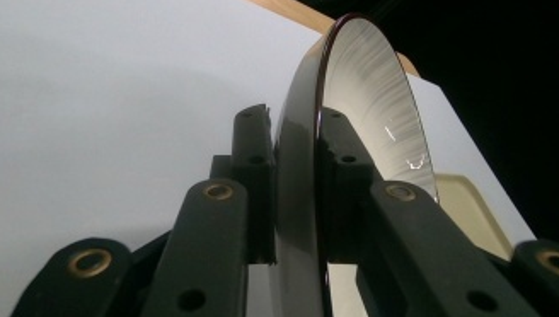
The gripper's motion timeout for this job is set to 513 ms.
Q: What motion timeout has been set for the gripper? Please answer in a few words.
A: 513 ms
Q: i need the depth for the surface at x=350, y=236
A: The surface at x=350, y=236 has a depth from the camera of 3.5 inches.
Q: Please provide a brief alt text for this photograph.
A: Robot gripper holding a dish upright
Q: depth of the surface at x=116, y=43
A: From the viewpoint of this photo, the surface at x=116, y=43 is 9.8 inches away.
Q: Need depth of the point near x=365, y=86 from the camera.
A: The z-distance from the camera to the point near x=365, y=86 is 7.9 inches.
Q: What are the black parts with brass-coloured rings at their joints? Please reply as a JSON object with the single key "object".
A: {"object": "gripper"}
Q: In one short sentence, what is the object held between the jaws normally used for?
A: It is normally used for holding or serving food.
